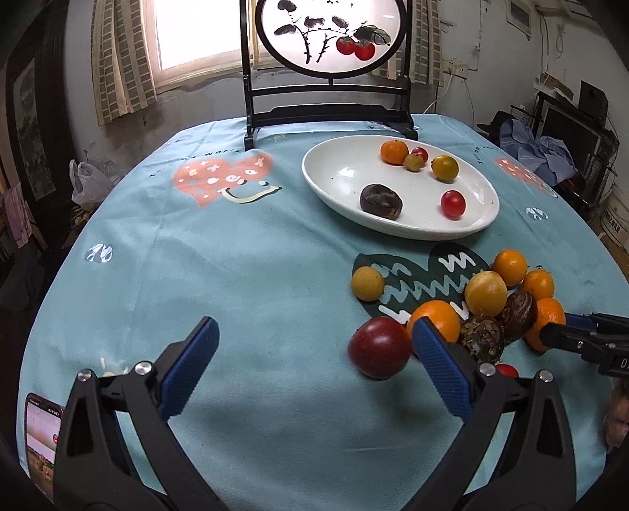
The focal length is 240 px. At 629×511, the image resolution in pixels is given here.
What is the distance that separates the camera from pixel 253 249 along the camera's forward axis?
8.67 inches

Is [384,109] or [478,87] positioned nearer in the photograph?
[384,109]

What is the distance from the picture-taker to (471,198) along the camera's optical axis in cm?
27.5

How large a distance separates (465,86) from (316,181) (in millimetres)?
1326

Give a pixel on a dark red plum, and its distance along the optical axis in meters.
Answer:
[379,347], 0.122 meters

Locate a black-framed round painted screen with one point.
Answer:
[330,35]

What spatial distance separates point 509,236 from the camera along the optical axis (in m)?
0.23

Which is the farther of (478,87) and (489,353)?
(478,87)

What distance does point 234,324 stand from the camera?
0.544ft

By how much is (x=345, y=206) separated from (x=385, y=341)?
0.12 meters

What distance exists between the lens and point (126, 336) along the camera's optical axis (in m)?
0.15

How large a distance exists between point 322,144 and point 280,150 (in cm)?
9.0

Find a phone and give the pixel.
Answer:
(41, 436)

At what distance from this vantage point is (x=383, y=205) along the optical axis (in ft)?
0.74

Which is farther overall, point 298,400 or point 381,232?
point 381,232

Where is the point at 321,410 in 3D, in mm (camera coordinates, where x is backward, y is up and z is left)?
(-122, -98, -4)

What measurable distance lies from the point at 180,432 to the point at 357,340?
0.427 ft

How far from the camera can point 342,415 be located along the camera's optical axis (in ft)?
0.39

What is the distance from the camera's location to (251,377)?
0.14m

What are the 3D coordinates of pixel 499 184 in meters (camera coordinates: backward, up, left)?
(-0.308, 0.108, -0.310)

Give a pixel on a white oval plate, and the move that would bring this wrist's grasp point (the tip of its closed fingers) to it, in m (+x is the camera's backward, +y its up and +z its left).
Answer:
(346, 173), offset (-0.189, 0.139, -0.044)
